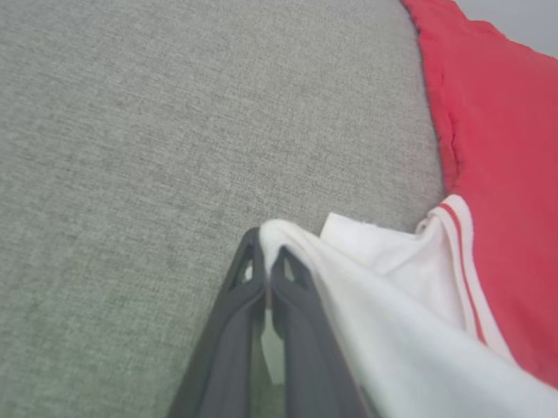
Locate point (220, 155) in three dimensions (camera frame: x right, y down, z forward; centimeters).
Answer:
(-2.4, -2.2, 14.2)

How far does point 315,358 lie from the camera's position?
64 mm

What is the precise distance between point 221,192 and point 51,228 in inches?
2.28

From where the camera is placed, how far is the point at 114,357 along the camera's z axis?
0.099m

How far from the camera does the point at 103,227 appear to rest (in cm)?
11.4

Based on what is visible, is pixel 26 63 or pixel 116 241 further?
pixel 26 63

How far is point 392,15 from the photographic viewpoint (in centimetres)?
27.1

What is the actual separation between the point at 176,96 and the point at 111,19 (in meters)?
0.060

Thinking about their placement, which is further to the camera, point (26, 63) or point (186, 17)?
point (186, 17)

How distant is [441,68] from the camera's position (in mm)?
227

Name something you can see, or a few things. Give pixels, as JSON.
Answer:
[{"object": "sleeve", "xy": [394, 308]}]

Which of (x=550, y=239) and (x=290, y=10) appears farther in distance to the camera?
(x=290, y=10)

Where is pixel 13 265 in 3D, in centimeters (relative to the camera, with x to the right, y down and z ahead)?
(-8.1, 1.7, 10.2)

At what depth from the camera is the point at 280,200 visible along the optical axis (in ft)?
0.456

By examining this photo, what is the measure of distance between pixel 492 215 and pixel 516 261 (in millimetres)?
24

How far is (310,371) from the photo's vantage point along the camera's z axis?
0.062 meters

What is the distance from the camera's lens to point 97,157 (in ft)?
0.413

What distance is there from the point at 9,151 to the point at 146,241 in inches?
2.30
